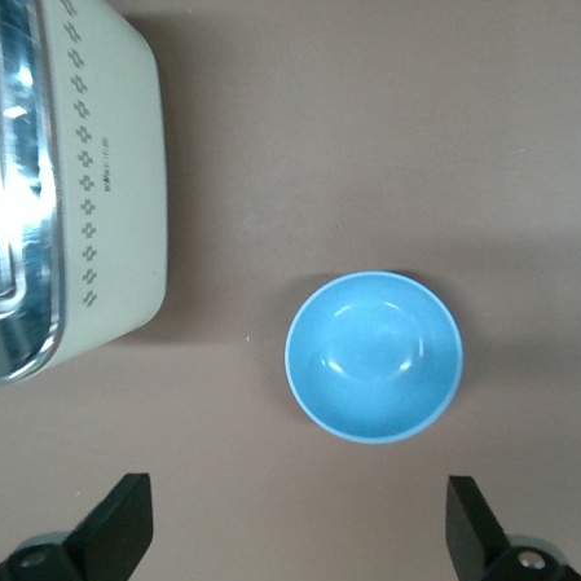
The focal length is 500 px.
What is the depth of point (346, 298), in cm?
40.9
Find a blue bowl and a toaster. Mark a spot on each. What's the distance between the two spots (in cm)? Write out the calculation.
Blue bowl: at (373, 343), depth ≈ 42.1 cm
Toaster: at (39, 197), depth ≈ 25.5 cm
Offset in the image plane ≈ 20.3 cm
Depth offset = 42.1 - 25.5 = 16.6 cm
Total distance = √(offset in the image plane² + depth offset²) = √(20.3² + 16.6²) = 26.2 cm
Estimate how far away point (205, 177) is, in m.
0.420
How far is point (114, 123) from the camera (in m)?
0.312
